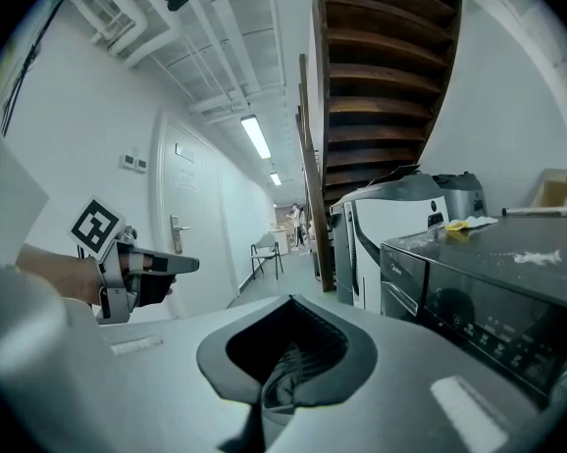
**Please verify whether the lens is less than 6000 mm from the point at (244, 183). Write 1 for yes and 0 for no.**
1

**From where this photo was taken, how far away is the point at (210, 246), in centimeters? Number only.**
156.9

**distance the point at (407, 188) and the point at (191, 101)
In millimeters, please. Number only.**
2068

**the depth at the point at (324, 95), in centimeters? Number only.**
83.7

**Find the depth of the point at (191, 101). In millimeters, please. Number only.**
1185

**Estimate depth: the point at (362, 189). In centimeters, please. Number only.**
70.6

